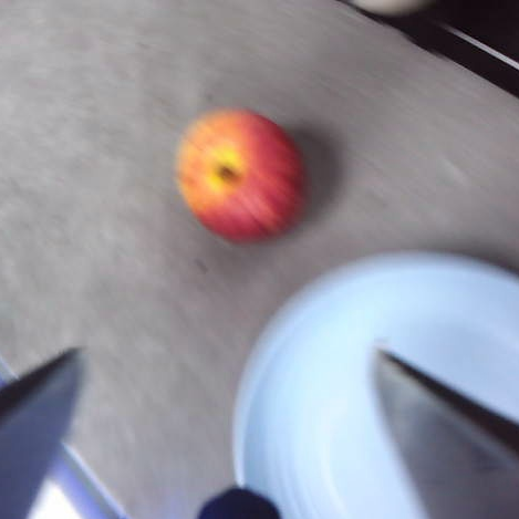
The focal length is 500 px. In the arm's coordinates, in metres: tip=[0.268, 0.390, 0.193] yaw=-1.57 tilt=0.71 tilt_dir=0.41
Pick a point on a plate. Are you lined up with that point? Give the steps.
Plate: at (456, 327)
Spot straight below the gripper: (323, 384)
Gap right in the picture: about 0.074 m
Gap up in the picture: about 0.030 m
Picture right, in the arm's axes = (cos(yaw), sin(yaw)) = (cos(-1.57), sin(-1.57)) = (0.001, -1.000)
Picture up, in the arm's axes = (-sin(yaw), cos(yaw)) = (1.000, 0.001)
Move = gap right * picture right + gap up * picture up = 0.074 * (0.001, -1.000) + 0.030 * (1.000, 0.001) = (0.030, -0.074) m
Target = tip + move = (0.268, 0.390) + (0.030, -0.074) = (0.298, 0.316) m
Distance to move = sqrt(0.030^2 + (-0.074)^2) = 0.080 m
Lined up (within 0.02 m)? 0.080 >= 0.02, so no
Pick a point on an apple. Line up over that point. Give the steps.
Apple: at (241, 173)
Spot straight below the gripper: (323, 384)
Gap right in the picture: about -0.033 m
Gap up in the picture: about 0.114 m
Picture right, in the arm's axes = (cos(yaw), sin(yaw)) = (cos(-1.57), sin(-1.57)) = (0.001, -1.000)
Picture up, in the arm's axes = (-sin(yaw), cos(yaw)) = (1.000, 0.001)
Move = gap right * picture right + gap up * picture up = -0.033 * (0.001, -1.000) + 0.114 * (1.000, 0.001) = (0.114, 0.033) m
Target = tip + move = (0.268, 0.390) + (0.114, 0.033) = (0.382, 0.423) m
Distance to move = sqrt(0.114^2 + 0.033^2) = 0.119 m
Lined up before moving (within 0.02 m)? 0.119 >= 0.02, so no
